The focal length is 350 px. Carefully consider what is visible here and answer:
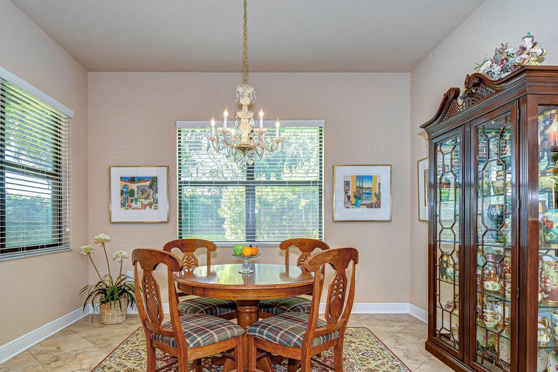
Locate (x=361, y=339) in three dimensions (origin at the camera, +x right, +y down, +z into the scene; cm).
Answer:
(79, 148, 335)

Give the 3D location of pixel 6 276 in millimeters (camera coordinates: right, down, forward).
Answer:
(-2259, 748, 2707)

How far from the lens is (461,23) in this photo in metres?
3.49

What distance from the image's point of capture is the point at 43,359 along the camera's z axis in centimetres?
269

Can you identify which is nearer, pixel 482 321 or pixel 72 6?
pixel 482 321

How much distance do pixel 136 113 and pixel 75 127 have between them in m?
0.72

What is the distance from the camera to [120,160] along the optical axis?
4.24 meters

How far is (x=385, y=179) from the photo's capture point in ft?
14.6

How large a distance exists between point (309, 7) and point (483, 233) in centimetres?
227

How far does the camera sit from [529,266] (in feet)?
6.97

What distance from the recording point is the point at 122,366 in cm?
260

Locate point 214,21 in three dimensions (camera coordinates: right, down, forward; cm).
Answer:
(-60, -149, 327)

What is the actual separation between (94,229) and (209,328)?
2.82 m

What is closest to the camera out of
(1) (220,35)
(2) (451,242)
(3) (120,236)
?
(2) (451,242)

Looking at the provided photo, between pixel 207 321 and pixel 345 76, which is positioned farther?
pixel 345 76

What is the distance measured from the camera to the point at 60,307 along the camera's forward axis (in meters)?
3.45

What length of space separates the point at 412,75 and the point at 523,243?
292 centimetres

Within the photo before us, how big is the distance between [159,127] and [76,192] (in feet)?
4.04

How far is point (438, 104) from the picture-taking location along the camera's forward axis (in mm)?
3851

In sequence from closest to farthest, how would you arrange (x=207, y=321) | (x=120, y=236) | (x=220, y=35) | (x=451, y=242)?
(x=207, y=321) → (x=451, y=242) → (x=220, y=35) → (x=120, y=236)

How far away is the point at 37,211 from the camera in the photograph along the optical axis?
322 cm

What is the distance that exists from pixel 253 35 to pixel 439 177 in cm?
219
